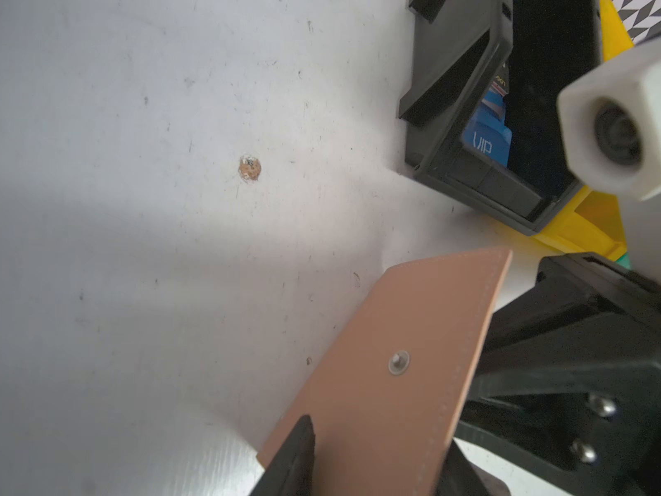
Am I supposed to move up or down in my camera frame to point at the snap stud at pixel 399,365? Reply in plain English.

Move the hand up.

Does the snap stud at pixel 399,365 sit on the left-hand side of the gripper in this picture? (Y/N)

N

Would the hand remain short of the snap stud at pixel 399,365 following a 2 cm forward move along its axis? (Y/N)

N

